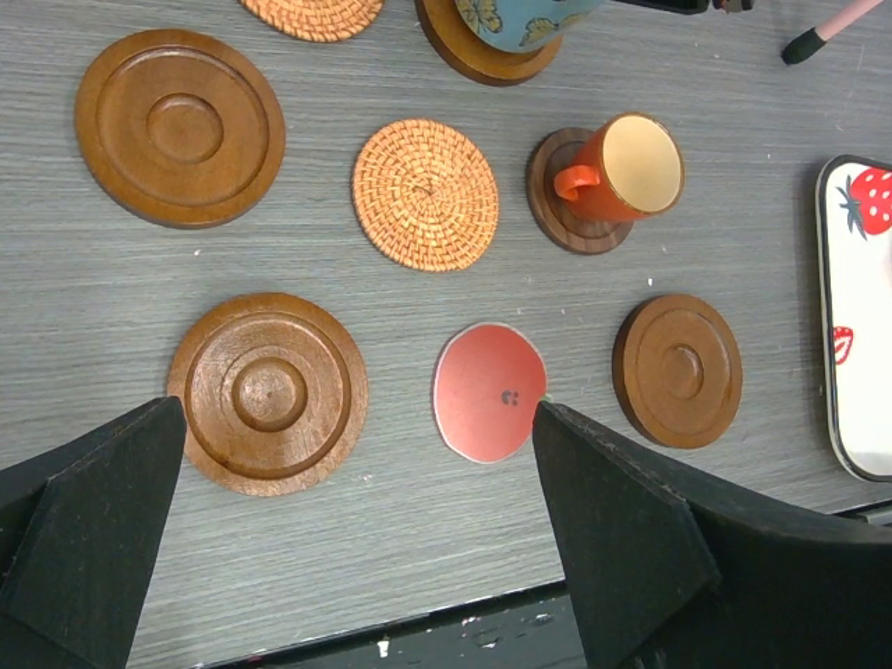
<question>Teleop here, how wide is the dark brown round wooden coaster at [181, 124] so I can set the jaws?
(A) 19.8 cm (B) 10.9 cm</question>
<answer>(B)</answer>
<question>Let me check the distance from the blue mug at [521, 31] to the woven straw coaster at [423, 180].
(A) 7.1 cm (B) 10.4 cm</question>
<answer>(B)</answer>
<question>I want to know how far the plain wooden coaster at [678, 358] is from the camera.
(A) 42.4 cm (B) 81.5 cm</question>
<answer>(A)</answer>
